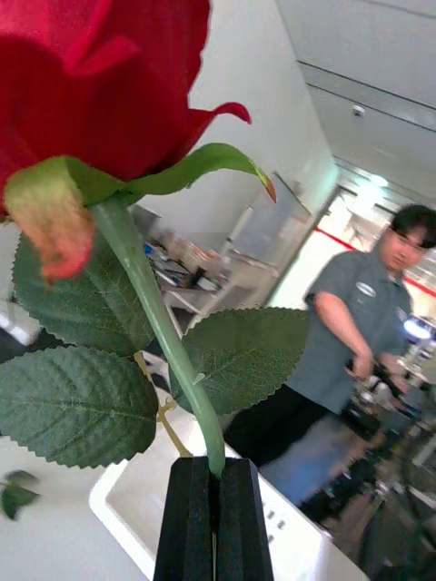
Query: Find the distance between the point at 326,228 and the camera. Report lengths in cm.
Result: About 578.3 cm
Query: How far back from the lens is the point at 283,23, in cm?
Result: About 285.0 cm
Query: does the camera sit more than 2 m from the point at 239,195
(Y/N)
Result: Y
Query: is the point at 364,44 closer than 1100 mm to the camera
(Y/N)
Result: N
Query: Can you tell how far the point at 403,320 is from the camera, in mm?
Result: About 1337 mm
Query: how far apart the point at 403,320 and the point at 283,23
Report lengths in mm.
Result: About 2742 mm
